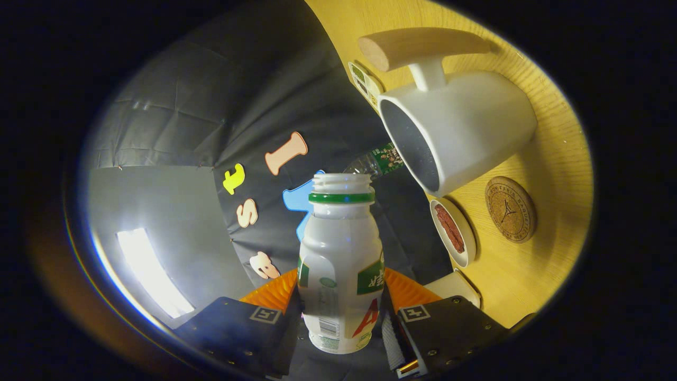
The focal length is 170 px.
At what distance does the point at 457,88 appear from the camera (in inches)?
2.75

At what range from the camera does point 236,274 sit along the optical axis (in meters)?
1.097

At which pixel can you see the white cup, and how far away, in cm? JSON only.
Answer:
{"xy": [465, 132], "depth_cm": 7.6}

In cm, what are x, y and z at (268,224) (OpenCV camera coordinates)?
(-45.8, 19.3, 99.0)

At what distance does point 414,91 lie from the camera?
8.0cm

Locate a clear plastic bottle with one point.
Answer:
(375, 161)

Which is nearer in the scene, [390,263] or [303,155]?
[390,263]

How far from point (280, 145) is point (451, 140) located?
1.025m

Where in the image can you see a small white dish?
[455, 232]

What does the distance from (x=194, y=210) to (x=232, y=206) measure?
15.66 inches

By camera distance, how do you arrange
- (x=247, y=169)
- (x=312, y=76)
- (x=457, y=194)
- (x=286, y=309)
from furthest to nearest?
(x=247, y=169) > (x=312, y=76) > (x=457, y=194) > (x=286, y=309)

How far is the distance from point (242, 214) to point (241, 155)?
47.5 centimetres

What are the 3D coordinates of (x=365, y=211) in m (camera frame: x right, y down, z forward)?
(0.012, 0.009, 0.094)

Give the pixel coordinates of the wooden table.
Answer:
(550,264)

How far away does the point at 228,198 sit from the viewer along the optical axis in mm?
1124

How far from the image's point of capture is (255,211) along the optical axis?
102.9cm

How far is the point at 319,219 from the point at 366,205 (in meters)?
0.027

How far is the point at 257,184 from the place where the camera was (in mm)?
1018

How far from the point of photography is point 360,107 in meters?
0.796

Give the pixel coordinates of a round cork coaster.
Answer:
(511, 210)

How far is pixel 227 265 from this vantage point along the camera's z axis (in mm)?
1093
